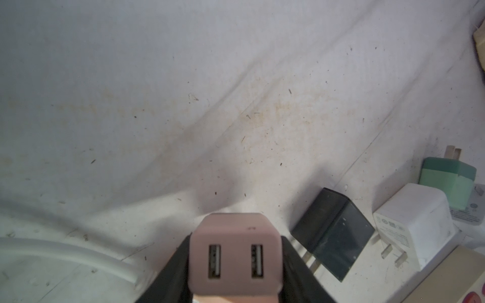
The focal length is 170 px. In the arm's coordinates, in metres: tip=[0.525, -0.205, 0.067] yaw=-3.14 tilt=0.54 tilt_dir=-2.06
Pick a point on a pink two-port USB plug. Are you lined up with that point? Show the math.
Pink two-port USB plug: pixel (236, 261)
Going straight down, the gripper lands at: (238, 246)
Offset right in the picture ~ -0.008 m
Offset up in the picture ~ 0.008 m (measured parallel to the ground, though from here the point appears below the landing spot)
Picture right, in the arm's axes = (cos(yaw), sin(yaw)) = (cos(-3.14), sin(-3.14)) = (-1.000, -0.002)
Picture up, in the arm's axes = (-sin(yaw), cos(yaw)) = (0.002, -1.000)
Move = offset right * picture right + offset up * picture up = -0.008 * (-1.000, -0.002) + 0.008 * (0.002, -1.000) = (0.008, -0.008) m
Target = tip + move = (0.525, -0.205) + (0.008, -0.008) = (0.533, -0.213) m
Distance to move = sqrt(0.008**2 + (-0.008)**2) = 0.011 m
Lined up (within 0.02 m)? 0.011 < 0.02, so yes
